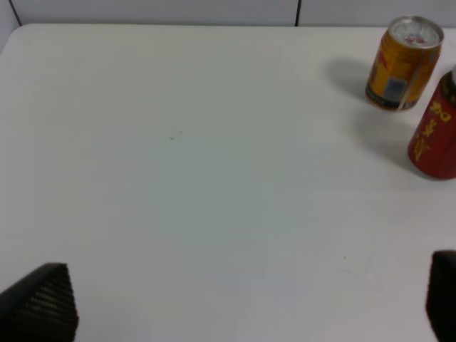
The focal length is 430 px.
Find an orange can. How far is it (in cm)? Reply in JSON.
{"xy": [402, 64], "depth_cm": 45.4}
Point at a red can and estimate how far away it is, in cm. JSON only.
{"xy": [434, 135], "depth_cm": 40.3}
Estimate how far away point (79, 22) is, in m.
0.600
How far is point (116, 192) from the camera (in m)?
0.414
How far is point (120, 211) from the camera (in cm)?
40.0
